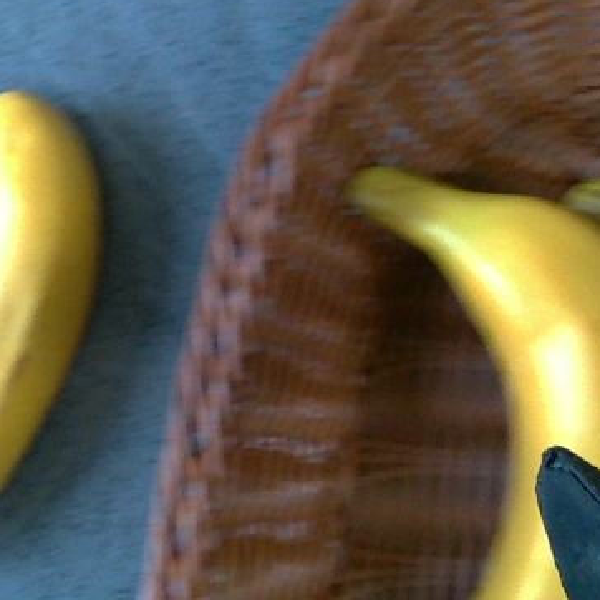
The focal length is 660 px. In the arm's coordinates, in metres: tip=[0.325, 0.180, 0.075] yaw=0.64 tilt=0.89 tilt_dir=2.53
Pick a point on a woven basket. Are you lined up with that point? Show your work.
Woven basket: at (333, 461)
Where the gripper would land if it went straight down: (367, 496)
Offset right in the picture ≈ -0.009 m
Offset up in the picture ≈ 0.010 m
Picture right, in the arm's axes = (cos(yaw), sin(yaw)) = (cos(0.64), sin(0.64)) = (0.802, 0.597)
Picture up, in the arm's axes = (-sin(yaw), cos(yaw)) = (-0.597, 0.802)
Move = offset right × picture right + offset up × picture up = -0.009 × (0.802, 0.597) + 0.010 × (-0.597, 0.802) = (-0.013, 0.003) m
Goal = tip + move = (0.325, 0.180) + (-0.013, 0.003) = (0.312, 0.183) m
Length of the move = √((-0.013)² + 0.003²) = 0.013 m
Lined up (within 0.02 m)? 0.013 < 0.02, so yes
